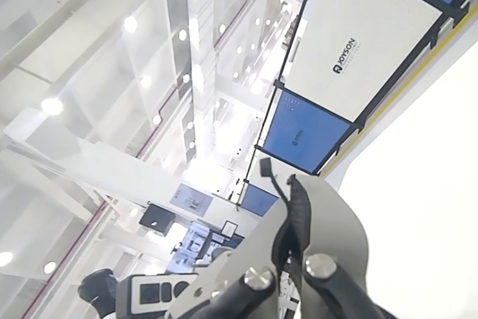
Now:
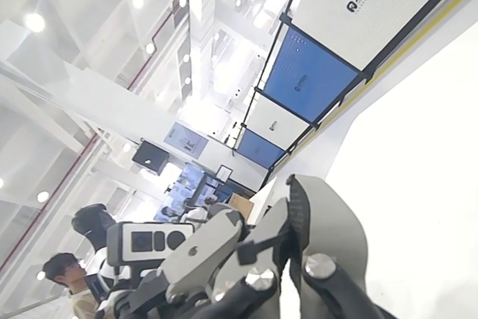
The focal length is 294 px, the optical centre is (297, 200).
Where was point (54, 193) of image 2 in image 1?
[61, 262]
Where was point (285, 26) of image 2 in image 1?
[279, 90]
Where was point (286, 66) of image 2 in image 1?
[282, 124]
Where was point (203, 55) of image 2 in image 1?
[205, 121]
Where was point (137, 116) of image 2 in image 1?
[145, 180]
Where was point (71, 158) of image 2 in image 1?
[79, 226]
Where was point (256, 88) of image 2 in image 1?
[256, 146]
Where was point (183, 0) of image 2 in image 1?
[186, 77]
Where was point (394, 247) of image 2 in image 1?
[396, 282]
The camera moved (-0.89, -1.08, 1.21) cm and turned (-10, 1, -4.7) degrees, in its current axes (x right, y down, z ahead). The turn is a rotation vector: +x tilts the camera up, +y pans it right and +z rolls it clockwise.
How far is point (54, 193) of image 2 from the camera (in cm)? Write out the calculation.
In image 1: (61, 262)
Lens distortion: too large to triangulate
Depth ≈ 540.5 cm
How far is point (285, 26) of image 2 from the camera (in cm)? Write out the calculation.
In image 1: (279, 90)
Lens distortion: small
Without the rotation = (279, 90) rotated by (10, -1, 4.7) degrees = (284, 25)
Disparity in x = 284 - 285 = -1 px, too small to triangulate
Depth ≈ 283.3 cm
